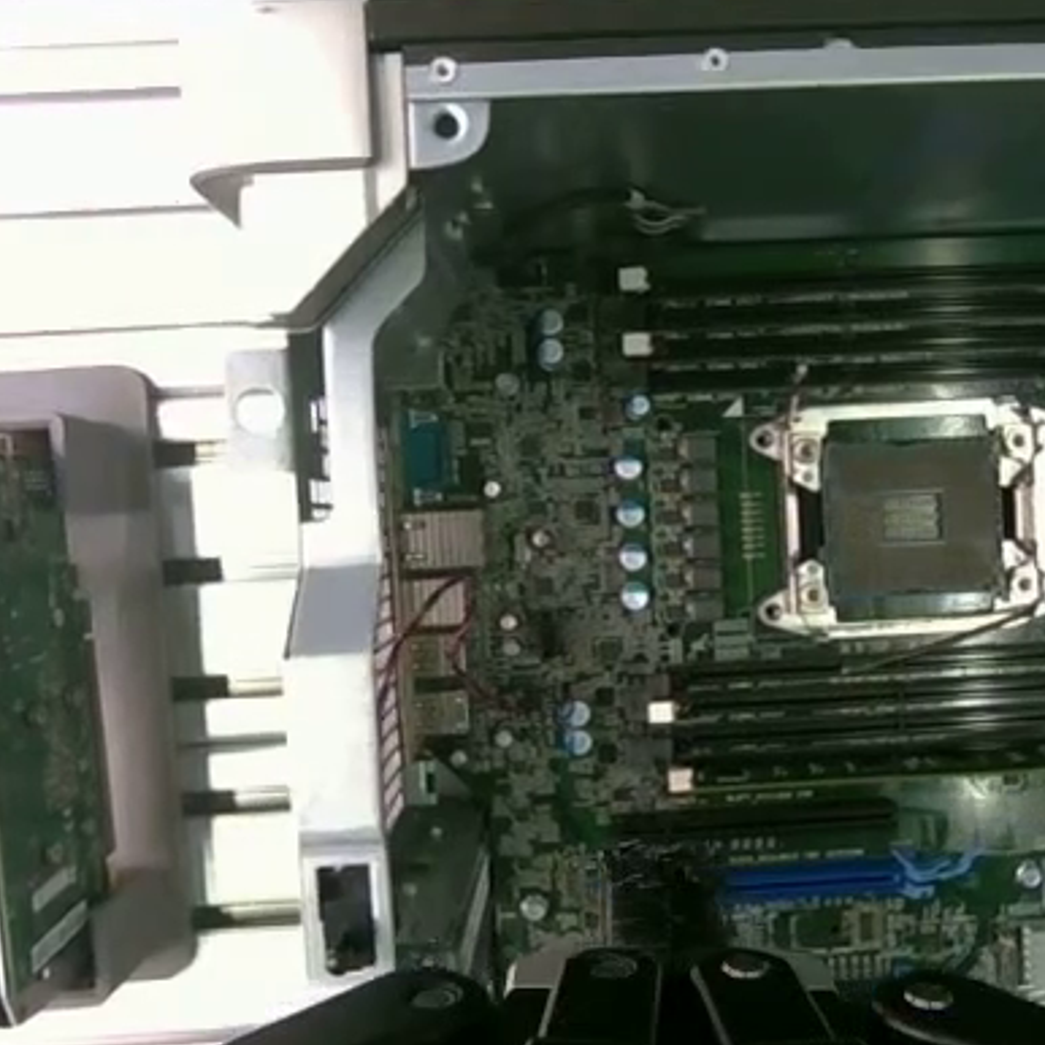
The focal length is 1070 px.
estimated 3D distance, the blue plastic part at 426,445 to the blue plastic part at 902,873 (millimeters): 206
